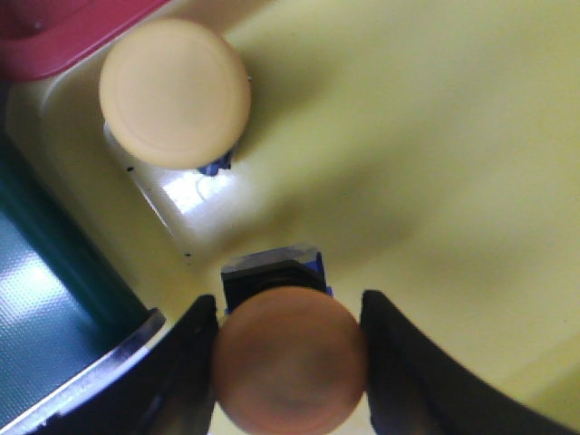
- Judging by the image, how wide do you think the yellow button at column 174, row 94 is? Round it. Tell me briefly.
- Close to 4 centimeters.
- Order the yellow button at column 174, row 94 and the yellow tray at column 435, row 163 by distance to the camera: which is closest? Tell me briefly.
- I'd say the yellow button.
